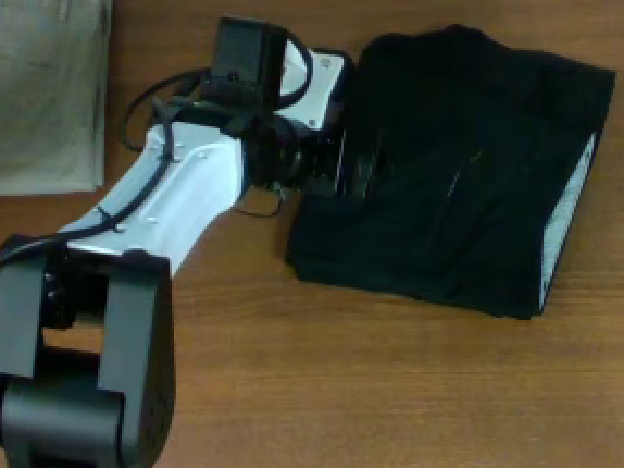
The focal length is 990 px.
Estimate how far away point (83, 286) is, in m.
0.56
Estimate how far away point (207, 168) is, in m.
0.66
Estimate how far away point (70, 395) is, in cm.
54.0
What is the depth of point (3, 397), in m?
0.54
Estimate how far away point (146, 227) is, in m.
0.58
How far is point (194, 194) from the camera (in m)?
0.64
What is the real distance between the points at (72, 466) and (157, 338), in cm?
10.4
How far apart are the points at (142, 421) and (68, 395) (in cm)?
4.4
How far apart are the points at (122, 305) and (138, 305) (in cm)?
0.8
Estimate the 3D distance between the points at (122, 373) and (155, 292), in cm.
4.8
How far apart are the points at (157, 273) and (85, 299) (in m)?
0.07
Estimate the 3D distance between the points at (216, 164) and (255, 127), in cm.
7.6
